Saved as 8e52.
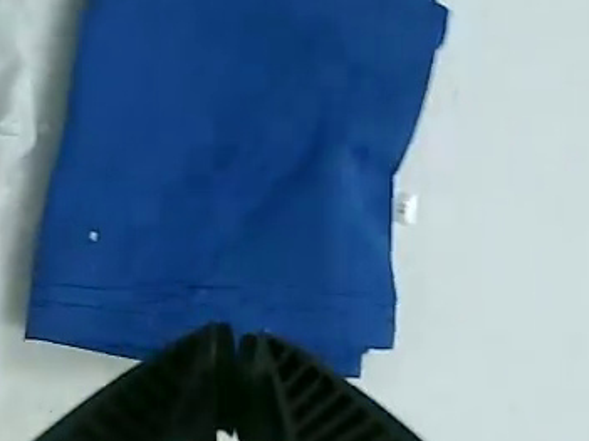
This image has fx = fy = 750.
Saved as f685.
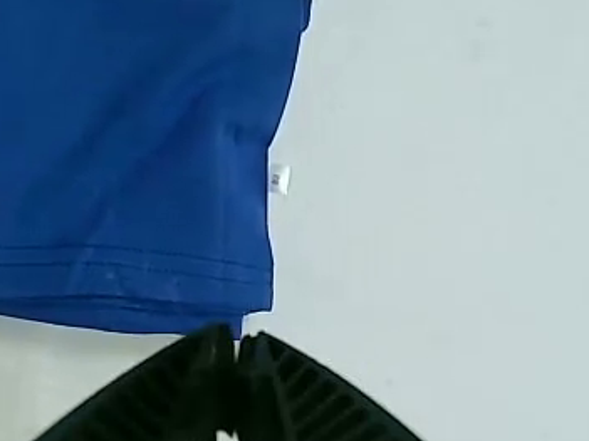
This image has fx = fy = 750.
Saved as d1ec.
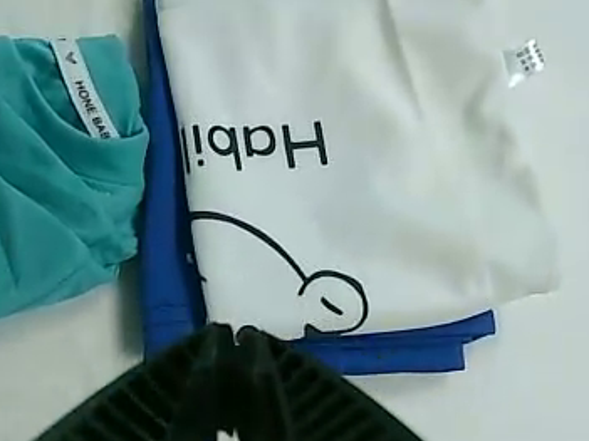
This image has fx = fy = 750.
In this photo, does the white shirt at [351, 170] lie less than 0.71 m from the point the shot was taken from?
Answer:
Yes
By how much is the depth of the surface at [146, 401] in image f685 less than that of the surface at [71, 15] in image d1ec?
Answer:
0.220 m
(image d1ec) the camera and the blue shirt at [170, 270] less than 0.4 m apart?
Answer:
Yes
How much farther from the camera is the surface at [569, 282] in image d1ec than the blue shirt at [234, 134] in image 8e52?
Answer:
0.055 m
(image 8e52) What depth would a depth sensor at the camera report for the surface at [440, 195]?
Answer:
0.340 m
